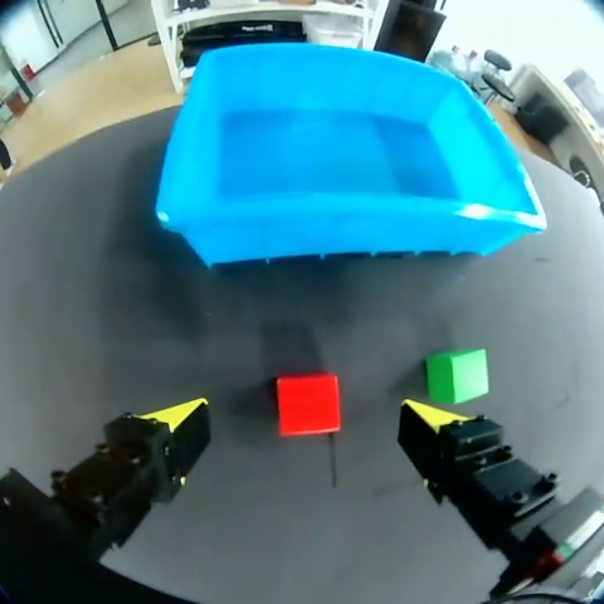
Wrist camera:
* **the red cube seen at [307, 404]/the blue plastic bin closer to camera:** The red cube
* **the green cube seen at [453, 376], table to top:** 3 centimeters
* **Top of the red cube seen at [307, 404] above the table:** 3 centimeters
